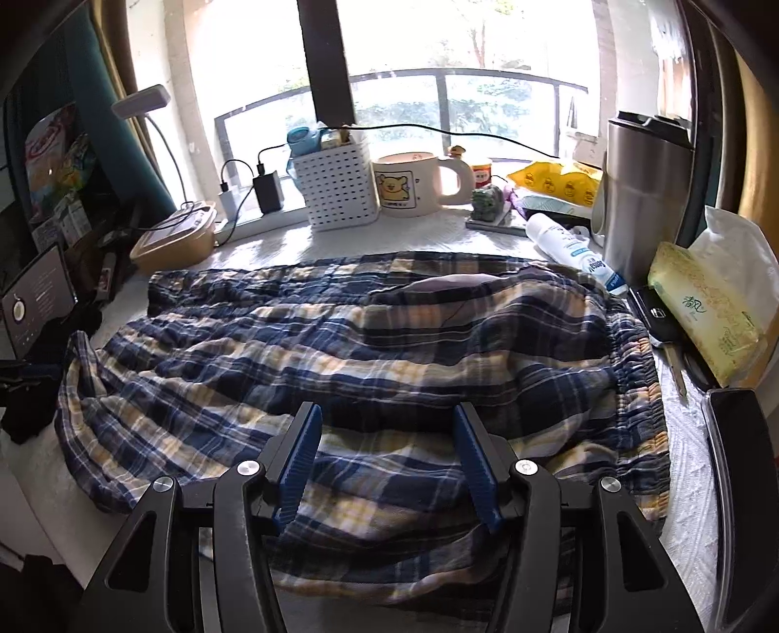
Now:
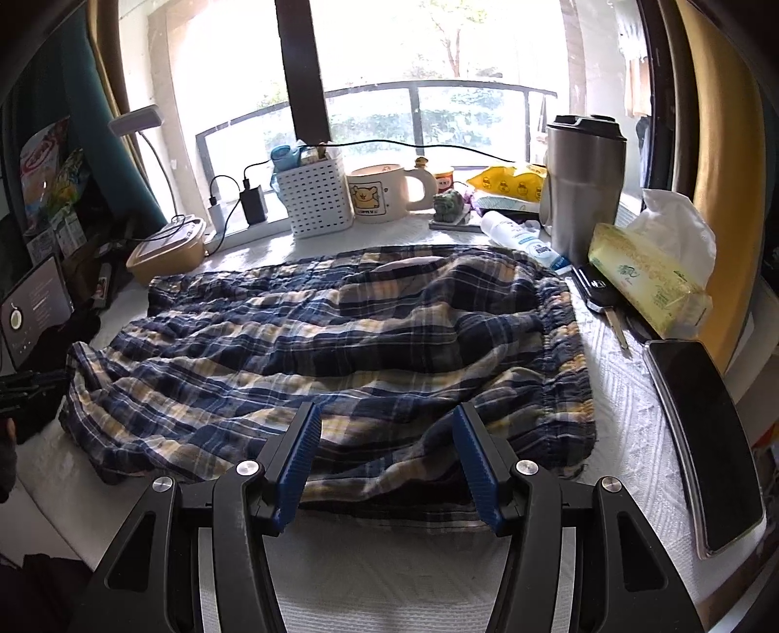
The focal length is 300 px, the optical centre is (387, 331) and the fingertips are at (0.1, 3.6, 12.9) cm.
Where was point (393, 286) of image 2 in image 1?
[434, 312]
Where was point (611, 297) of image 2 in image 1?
[671, 331]
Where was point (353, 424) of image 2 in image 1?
[381, 514]
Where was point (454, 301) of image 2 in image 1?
[515, 344]
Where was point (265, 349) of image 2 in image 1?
[270, 378]
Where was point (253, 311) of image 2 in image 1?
[259, 325]
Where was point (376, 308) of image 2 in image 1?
[412, 340]
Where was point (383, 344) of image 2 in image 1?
[424, 405]
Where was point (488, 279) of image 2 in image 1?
[554, 313]
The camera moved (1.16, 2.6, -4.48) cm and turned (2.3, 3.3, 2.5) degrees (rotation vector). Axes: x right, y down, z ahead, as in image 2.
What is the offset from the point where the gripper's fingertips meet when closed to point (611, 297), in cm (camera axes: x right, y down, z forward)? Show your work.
Same point in image 1: (671, 331)
Lens distortion: too large to triangulate
Depth: about 20.8 cm
Right of the camera: about 19.7 cm
Down from the camera: about -3.0 cm
Offset = (right, down, depth) - fingertips = (19.7, -3.0, 20.8) - (0.1, 3.6, 12.9) = (19.6, -6.6, 7.9) cm
Is that point where the fingertips would close? no
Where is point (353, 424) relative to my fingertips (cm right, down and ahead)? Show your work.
Same point in image 1: (381, 514)
Lens distortion: too large to triangulate
Depth: about 13.7 cm
Right of the camera: about -1.6 cm
Down from the camera: about 4.4 cm
Offset = (right, down, depth) - fingertips = (-1.6, 4.4, 13.7) - (0.1, 3.6, 12.9) = (-1.7, 0.8, 0.8) cm
Is that point where the fingertips would close? maybe
